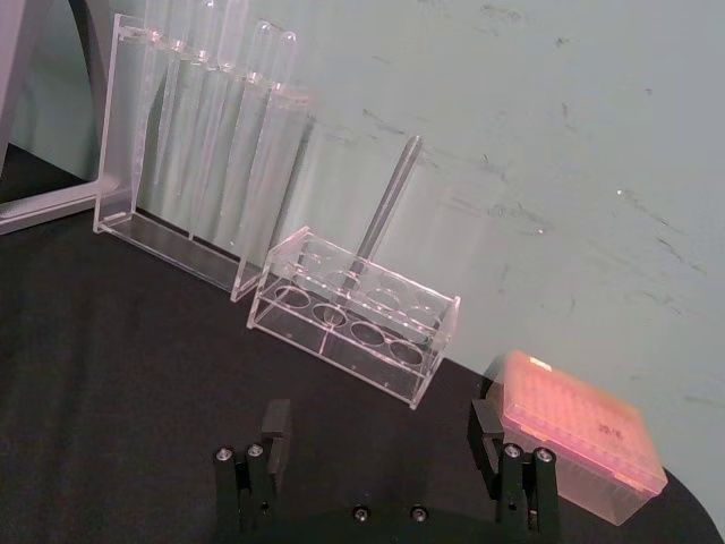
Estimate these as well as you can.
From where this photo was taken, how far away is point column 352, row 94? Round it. Looks like 38 cm.
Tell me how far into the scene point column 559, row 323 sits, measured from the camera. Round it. That's 39 cm.
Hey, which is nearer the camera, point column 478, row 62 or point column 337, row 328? Point column 478, row 62, by the look of it.
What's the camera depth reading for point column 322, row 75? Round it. That's 38 cm.
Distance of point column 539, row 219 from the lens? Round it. 37 cm, roughly.
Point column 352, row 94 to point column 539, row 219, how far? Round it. Best guess: 19 cm.
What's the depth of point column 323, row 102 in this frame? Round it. 39 cm.
